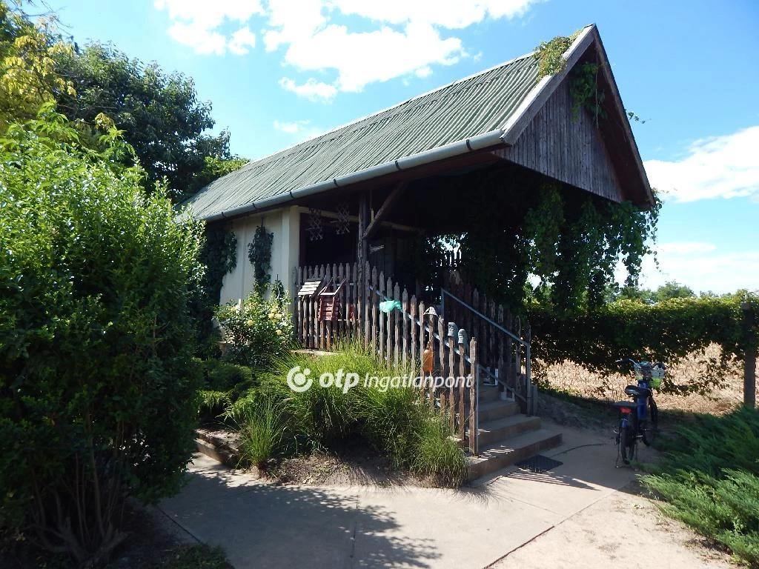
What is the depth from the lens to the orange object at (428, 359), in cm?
538.7
